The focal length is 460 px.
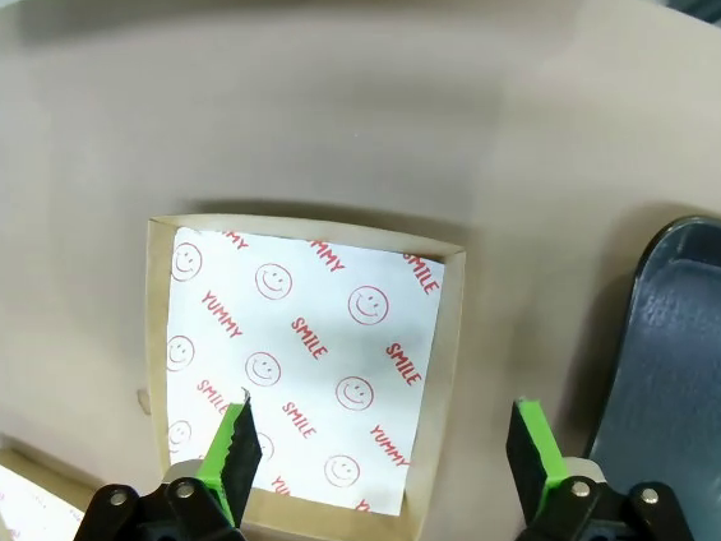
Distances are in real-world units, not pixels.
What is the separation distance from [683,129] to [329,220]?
0.560ft

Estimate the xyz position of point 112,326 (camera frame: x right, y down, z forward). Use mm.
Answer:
(-138, 30, 231)

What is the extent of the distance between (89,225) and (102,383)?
9.3cm

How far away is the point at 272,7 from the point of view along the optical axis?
0.191 metres

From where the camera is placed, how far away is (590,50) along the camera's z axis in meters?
0.172

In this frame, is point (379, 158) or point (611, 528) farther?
point (379, 158)

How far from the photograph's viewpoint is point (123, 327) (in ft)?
0.755

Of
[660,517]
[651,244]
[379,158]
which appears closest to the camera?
[660,517]

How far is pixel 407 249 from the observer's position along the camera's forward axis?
0.196 m

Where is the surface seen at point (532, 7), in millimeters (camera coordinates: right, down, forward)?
(75, -118, 173)

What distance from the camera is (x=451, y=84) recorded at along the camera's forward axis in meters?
0.185

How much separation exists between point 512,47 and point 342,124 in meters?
0.082

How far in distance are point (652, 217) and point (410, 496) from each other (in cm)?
17.9

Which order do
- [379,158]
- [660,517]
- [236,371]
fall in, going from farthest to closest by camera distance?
[236,371], [379,158], [660,517]

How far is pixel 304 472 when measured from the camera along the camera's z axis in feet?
0.739

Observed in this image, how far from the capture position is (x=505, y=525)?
0.700ft

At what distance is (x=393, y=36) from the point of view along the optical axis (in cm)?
18.5

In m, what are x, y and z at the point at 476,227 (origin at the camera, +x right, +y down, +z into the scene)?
(0.050, -0.018, 0.193)

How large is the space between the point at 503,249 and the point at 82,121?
0.230 meters

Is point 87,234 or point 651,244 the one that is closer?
point 651,244

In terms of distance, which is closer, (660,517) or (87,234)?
(660,517)

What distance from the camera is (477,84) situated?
7.21 inches

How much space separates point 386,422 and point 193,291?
11.3 centimetres
